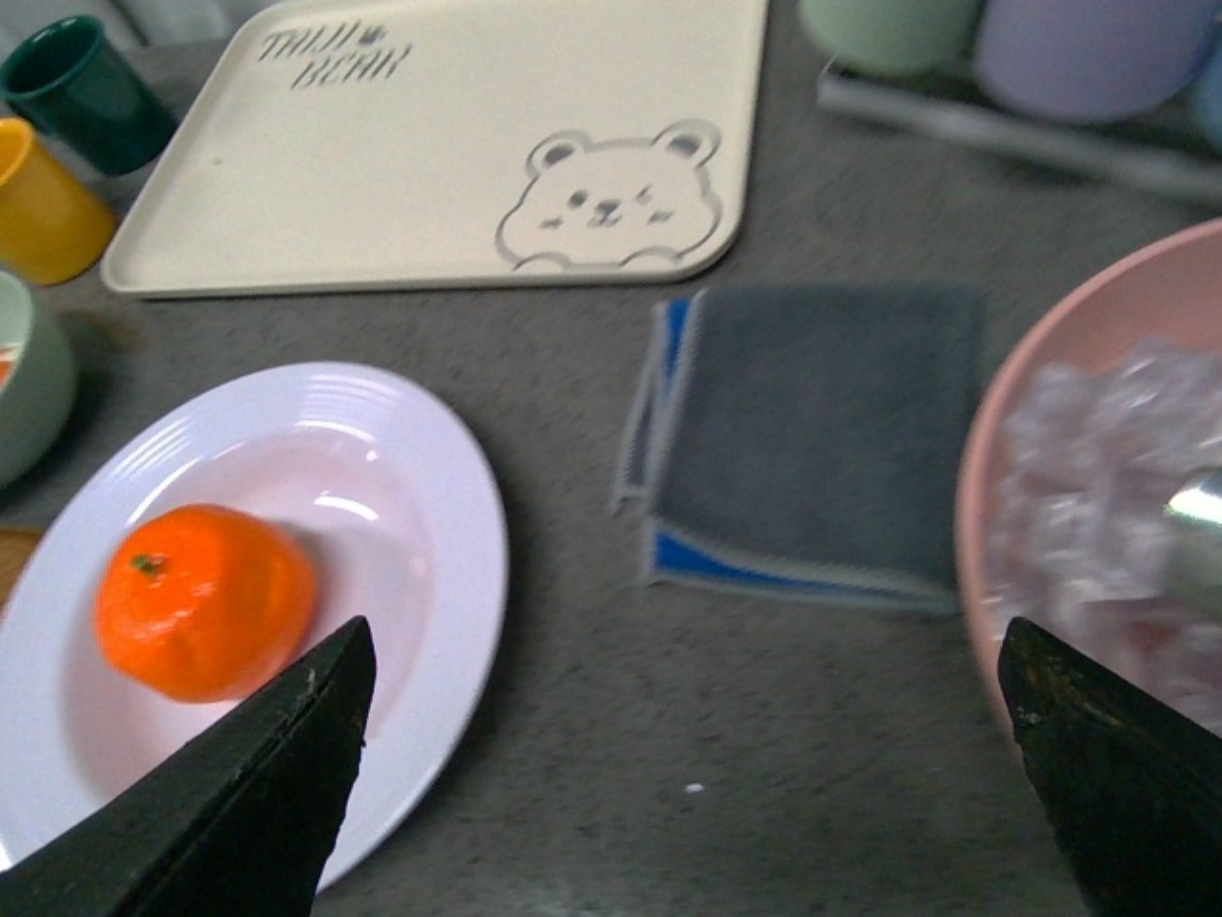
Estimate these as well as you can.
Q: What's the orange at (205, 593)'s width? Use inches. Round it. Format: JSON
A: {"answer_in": 3}
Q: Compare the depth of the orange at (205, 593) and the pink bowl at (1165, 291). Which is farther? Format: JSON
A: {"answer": "orange"}
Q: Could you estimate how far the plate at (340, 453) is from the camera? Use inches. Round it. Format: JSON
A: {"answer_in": 13}
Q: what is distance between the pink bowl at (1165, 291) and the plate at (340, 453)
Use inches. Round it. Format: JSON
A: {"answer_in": 12}
